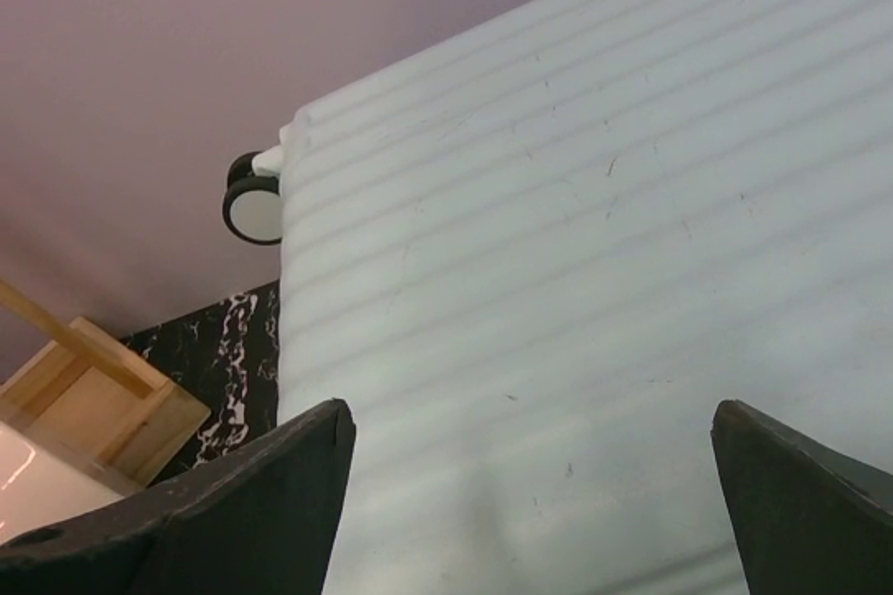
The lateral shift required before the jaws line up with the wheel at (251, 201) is 20.0 centimeters to the left.
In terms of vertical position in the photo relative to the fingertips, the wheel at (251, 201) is further up.
